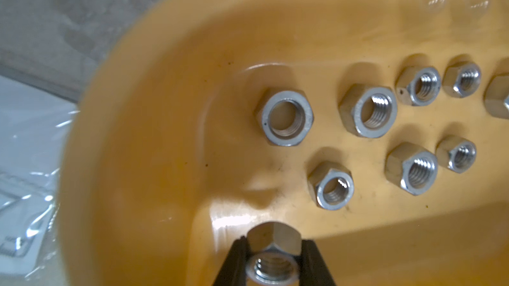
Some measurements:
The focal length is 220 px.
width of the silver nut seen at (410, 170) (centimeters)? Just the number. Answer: 2.9
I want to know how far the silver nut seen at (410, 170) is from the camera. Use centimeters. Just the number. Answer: 12.0
